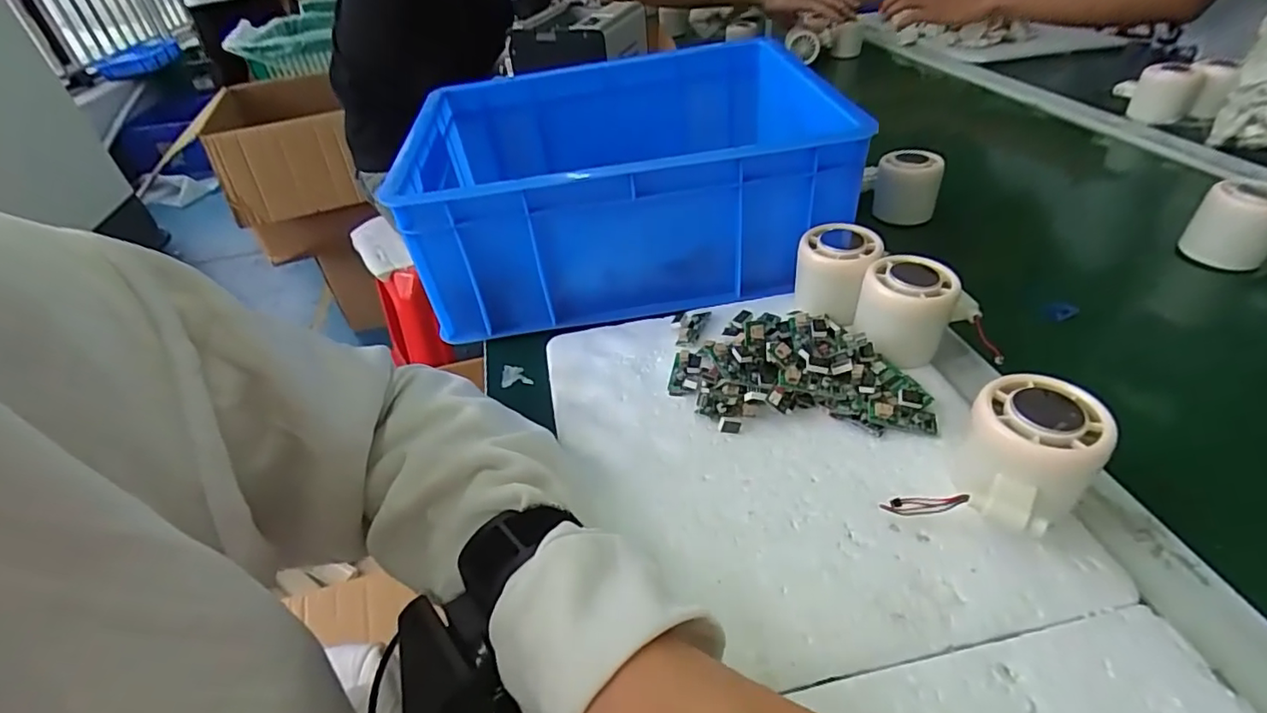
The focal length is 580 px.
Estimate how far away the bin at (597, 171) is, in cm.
51.5
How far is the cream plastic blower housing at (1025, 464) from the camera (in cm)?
28.1
